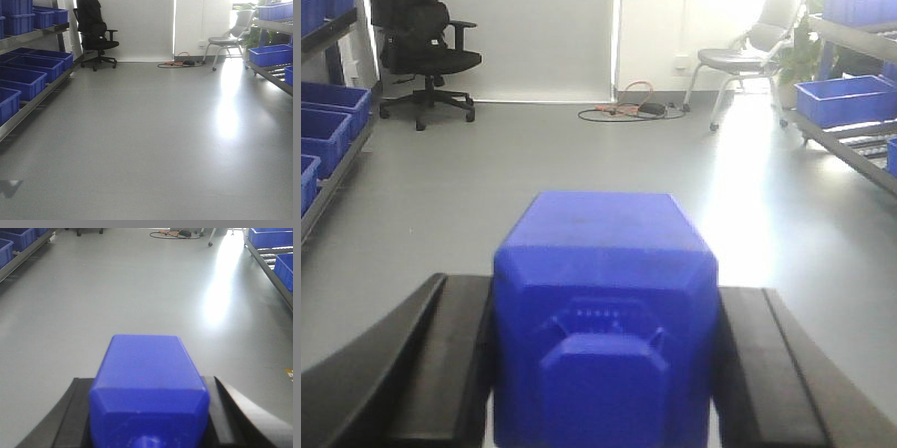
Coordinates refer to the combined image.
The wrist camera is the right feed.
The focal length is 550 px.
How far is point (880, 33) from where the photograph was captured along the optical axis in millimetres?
2575

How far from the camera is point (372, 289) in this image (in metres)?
1.875

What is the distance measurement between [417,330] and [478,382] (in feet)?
0.043

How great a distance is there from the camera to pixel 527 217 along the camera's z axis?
0.111m

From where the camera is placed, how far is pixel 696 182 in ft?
9.023

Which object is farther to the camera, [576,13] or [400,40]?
[576,13]

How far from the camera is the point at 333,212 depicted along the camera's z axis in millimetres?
2364

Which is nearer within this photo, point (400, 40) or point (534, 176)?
point (534, 176)

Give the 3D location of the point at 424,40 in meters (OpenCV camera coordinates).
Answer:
(-1.071, -1.128, 3.317)

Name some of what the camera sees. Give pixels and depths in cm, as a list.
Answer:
- grey floor [580, 149]: 309.2 cm
- grey chair [745, 48]: 377.9 cm
- black office chair [420, 37]: 328.9 cm

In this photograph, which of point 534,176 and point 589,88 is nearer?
point 534,176

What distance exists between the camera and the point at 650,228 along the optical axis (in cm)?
10.9

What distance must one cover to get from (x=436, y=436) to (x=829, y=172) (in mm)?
3070

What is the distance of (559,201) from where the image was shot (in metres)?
0.125

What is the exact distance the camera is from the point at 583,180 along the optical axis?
2.734 m

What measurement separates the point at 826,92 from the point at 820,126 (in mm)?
295

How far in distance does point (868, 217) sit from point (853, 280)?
0.551 meters

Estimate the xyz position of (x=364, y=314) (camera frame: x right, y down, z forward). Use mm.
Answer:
(-750, 288, 1763)
